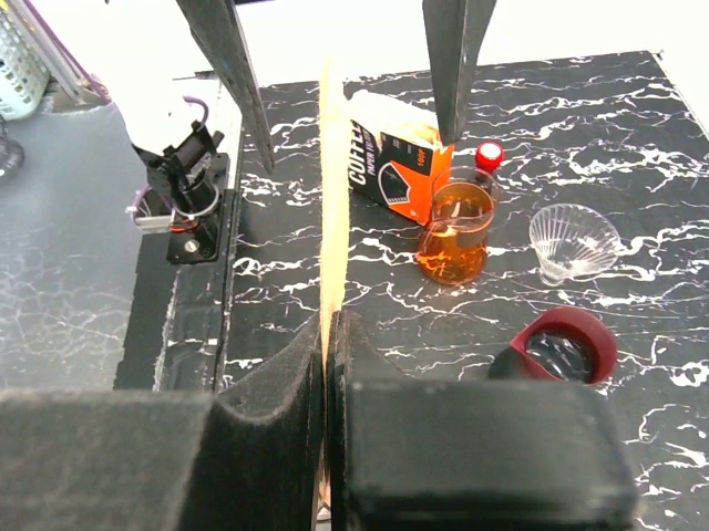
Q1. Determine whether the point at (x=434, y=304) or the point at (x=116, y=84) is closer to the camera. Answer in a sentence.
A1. The point at (x=116, y=84) is closer.

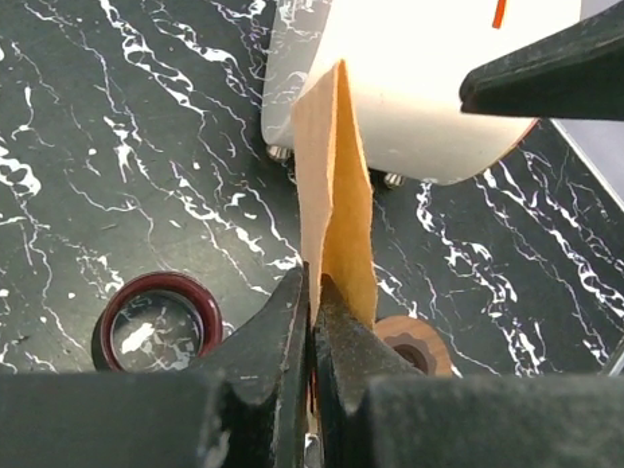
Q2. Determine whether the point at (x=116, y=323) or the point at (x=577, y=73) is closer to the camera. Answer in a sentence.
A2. The point at (x=577, y=73) is closer.

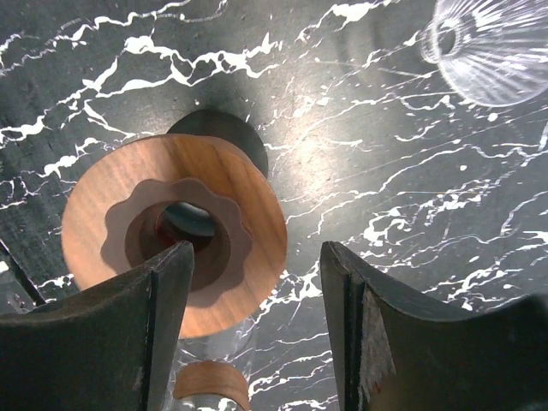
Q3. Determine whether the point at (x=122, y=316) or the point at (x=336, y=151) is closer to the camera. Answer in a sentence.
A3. The point at (x=122, y=316) is closer.

